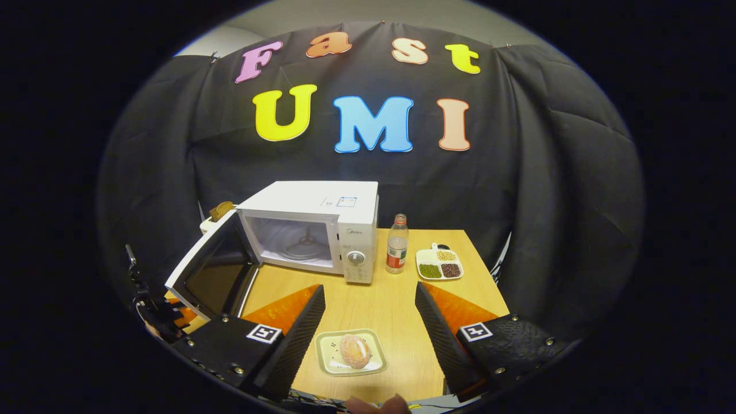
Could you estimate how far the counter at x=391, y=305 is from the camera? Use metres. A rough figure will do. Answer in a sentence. In camera coordinates, the counter at x=391, y=305 has a depth of 0.43 m.
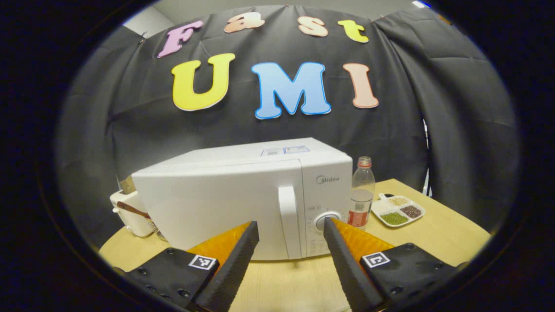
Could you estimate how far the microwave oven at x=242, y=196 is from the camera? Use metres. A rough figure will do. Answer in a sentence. In camera coordinates, the microwave oven at x=242, y=196 has a depth of 0.22 m.
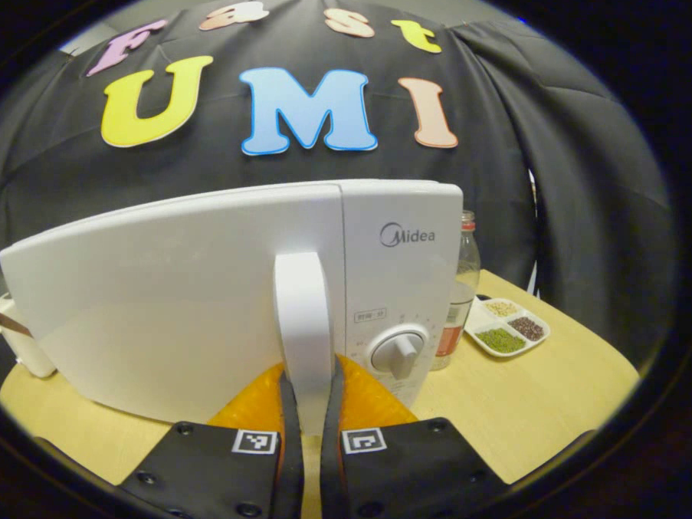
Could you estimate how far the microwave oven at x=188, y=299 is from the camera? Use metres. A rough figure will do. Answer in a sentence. In camera coordinates, the microwave oven at x=188, y=299 has a depth of 0.11 m.
